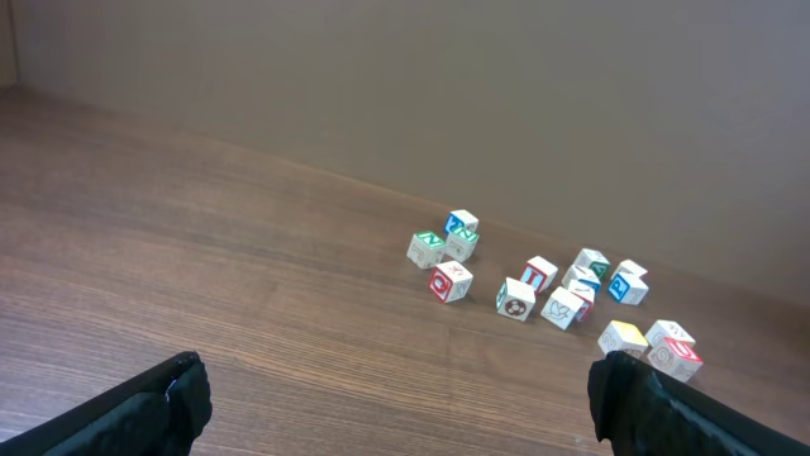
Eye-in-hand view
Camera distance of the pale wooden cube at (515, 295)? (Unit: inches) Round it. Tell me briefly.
Measured from the camera, the pale wooden cube at (515, 295) is 17 in away.
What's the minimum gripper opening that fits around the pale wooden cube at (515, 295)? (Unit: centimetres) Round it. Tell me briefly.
For the pale wooden cube at (515, 295), the width is 4 cm.
